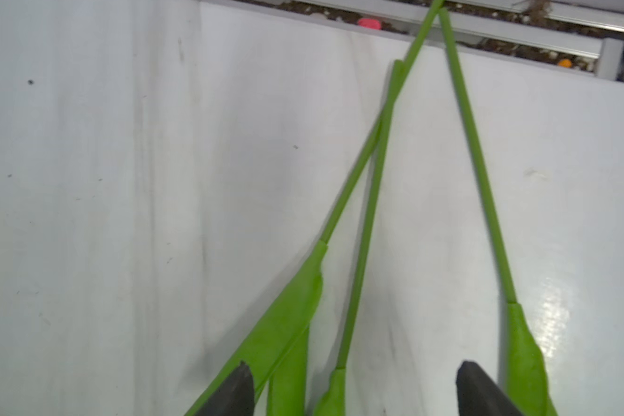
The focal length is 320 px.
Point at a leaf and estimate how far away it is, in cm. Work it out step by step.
Location: (287, 384)
Edge pixels: (267, 408), (304, 410)
Apparent size = √((304 − 267)² + (410 − 408)²) = 37 px
Physical size ≈ 1.7 cm
Depth = focal length × physical size ÷ apparent size = 320 × 1.7 ÷ 37 = 14.7 cm
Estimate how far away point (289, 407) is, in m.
0.147
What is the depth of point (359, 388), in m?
0.153
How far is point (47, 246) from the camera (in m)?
0.197
